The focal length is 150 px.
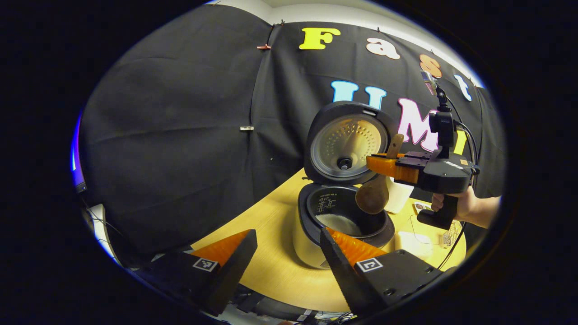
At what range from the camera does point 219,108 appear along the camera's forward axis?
66.2cm

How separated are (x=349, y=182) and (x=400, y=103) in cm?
69.0

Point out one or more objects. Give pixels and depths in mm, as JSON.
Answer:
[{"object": "wooden spoon", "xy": [374, 191], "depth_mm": 292}, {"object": "chopstick holder", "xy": [399, 197], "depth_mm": 455}, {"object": "worktop", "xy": [271, 266], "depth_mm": 255}, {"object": "rice cooker", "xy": [337, 226], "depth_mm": 366}]

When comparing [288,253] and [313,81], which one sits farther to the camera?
[313,81]

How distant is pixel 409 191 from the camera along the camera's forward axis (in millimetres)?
431

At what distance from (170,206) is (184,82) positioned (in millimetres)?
680

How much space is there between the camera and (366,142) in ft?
1.060

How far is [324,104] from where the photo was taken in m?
0.782

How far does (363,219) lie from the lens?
0.347 meters

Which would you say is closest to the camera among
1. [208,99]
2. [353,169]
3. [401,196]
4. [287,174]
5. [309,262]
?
[309,262]

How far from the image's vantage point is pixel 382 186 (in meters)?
0.282

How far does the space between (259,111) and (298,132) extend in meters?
0.320

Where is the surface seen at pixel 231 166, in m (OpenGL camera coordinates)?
(-0.367, -0.004, -0.862)

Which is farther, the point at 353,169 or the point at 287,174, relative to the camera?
the point at 287,174

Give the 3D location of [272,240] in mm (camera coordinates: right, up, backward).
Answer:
(-46, -231, -344)

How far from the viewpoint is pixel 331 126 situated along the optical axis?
0.964 ft

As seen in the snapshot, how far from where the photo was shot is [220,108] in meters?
0.667

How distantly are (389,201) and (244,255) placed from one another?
60.7cm
